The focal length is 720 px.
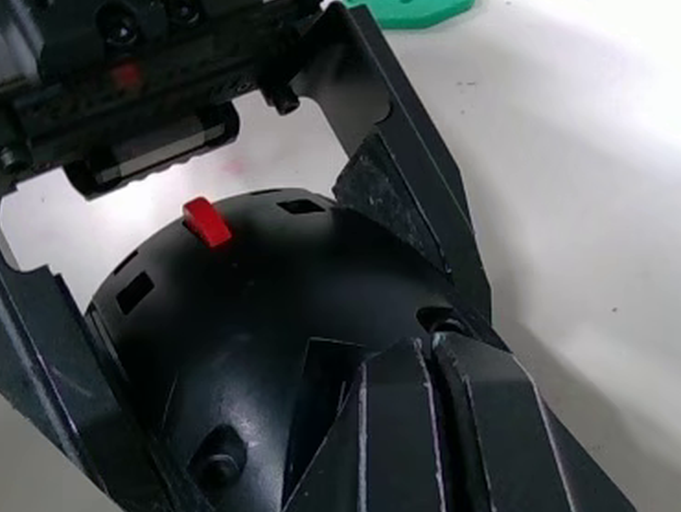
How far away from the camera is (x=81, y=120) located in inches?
5.12

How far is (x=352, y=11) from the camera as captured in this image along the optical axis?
14.3 centimetres

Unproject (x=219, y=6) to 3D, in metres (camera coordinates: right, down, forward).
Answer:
(-0.019, -0.040, 0.120)

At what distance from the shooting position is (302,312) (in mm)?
119

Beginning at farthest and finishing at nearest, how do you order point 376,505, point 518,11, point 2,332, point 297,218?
1. point 518,11
2. point 297,218
3. point 2,332
4. point 376,505

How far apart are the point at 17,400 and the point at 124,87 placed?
0.055 meters

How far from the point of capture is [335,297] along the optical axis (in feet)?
0.400

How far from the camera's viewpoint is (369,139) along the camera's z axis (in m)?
0.142

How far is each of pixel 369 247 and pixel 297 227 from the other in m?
0.015

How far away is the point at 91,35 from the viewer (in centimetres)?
11.2

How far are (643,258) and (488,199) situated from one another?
37 mm

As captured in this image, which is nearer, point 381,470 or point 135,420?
point 381,470

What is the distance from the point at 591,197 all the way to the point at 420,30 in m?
0.098

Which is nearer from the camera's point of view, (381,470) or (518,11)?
(381,470)

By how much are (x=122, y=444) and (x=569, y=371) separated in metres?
0.080

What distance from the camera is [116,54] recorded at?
4.54 inches

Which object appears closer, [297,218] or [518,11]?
[297,218]

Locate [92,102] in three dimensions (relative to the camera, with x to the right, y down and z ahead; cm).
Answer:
(-4.2, -2.6, 12.6)

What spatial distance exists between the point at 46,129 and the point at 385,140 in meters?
0.060

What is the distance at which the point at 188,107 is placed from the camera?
14.8cm

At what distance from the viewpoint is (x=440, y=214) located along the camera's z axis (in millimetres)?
136

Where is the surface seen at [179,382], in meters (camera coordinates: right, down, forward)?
(-0.026, 0.021, 0.116)

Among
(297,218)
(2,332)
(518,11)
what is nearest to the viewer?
(2,332)
